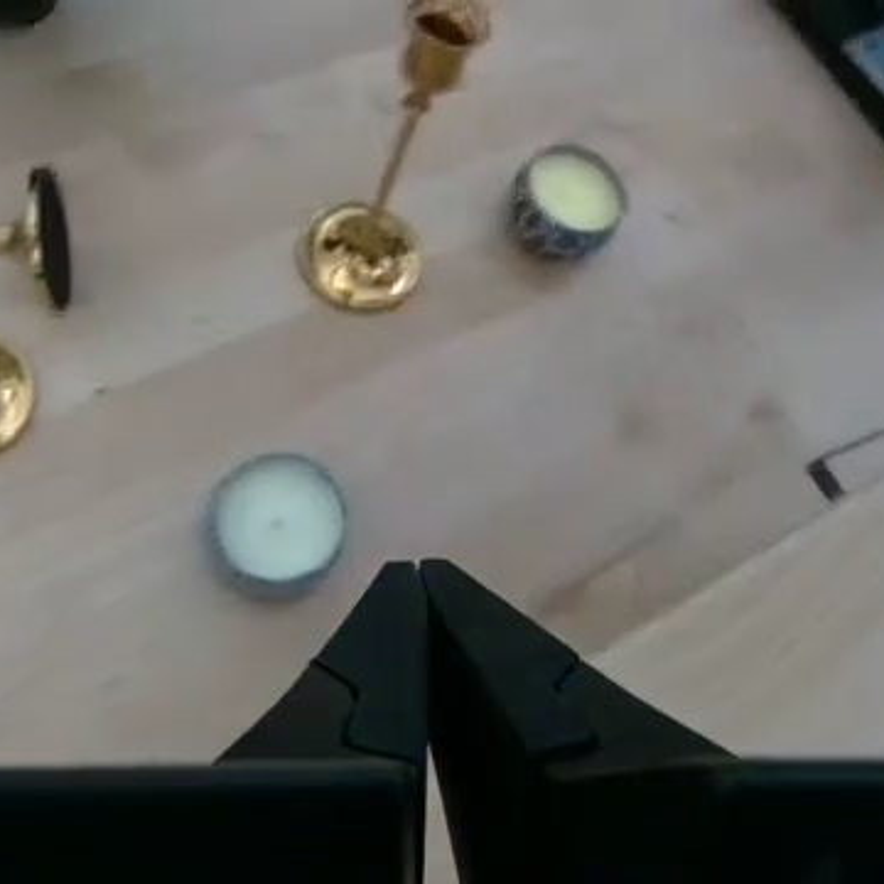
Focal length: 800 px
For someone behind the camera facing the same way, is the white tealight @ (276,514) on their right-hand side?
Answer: No.
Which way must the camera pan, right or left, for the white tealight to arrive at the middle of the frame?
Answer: Left.
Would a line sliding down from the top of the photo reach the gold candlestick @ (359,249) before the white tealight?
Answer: Yes.
